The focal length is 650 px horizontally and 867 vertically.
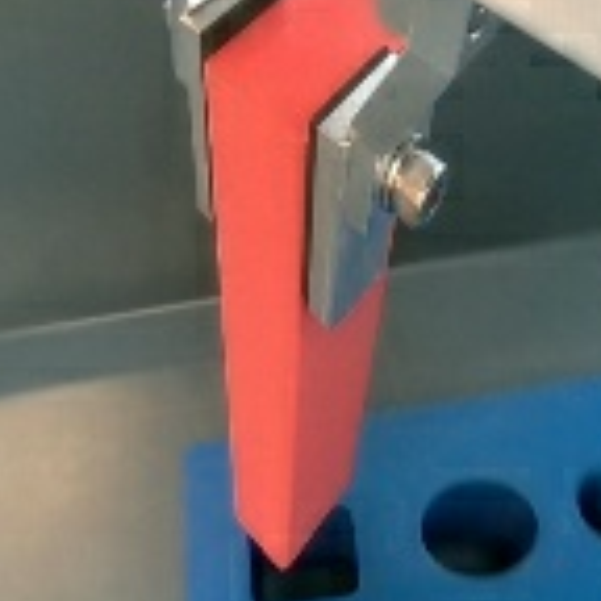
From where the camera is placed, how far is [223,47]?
128 millimetres

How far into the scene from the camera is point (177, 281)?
375 millimetres

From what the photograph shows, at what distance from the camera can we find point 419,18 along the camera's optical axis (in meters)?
0.10

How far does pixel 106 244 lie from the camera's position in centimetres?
35.7

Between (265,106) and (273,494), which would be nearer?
(265,106)

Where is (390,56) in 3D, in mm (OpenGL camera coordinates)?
(17, 34, -127)

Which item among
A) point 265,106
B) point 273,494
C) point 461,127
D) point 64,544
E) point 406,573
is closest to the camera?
point 265,106

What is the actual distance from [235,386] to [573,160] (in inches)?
10.20

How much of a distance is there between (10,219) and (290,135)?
0.27m

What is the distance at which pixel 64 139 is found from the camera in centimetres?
32.2

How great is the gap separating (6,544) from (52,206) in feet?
0.44

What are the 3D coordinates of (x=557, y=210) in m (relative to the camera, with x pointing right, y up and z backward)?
(0.144, 0.037, -0.383)

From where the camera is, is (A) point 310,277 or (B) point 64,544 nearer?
(A) point 310,277

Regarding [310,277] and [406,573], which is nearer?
[310,277]

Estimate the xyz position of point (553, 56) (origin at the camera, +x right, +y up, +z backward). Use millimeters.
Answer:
(124, 90, -337)

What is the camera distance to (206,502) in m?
0.27

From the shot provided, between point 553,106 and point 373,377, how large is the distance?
5.48 inches

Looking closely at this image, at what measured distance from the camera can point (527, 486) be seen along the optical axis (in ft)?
0.89

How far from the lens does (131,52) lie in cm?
30.5

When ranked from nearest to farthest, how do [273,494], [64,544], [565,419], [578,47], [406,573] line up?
[578,47] → [273,494] → [406,573] → [565,419] → [64,544]

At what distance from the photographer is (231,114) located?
127 mm

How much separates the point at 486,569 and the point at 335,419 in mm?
144

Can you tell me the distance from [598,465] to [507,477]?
38mm
